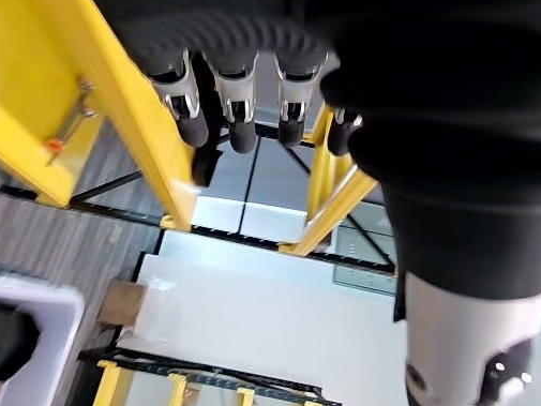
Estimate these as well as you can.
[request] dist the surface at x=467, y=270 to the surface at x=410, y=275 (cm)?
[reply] approx. 1.4 cm
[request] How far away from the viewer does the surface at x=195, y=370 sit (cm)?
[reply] approx. 148.8 cm
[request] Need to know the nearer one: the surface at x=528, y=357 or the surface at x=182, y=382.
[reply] the surface at x=528, y=357
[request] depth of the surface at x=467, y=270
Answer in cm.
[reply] approx. 7.4 cm
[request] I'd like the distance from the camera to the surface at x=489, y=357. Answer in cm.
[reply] approx. 8.5 cm
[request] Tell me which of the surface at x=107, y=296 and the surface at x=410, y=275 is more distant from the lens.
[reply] the surface at x=107, y=296
